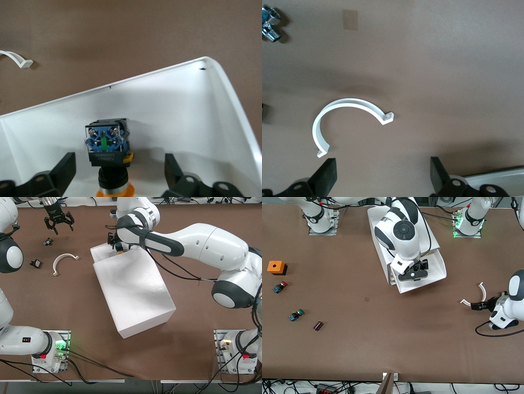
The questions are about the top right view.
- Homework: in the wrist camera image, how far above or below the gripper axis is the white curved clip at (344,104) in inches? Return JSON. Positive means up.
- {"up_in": 1.7}
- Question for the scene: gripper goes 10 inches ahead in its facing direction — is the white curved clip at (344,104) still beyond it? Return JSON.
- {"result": false}
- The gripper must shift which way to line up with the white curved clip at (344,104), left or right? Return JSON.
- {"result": "left"}
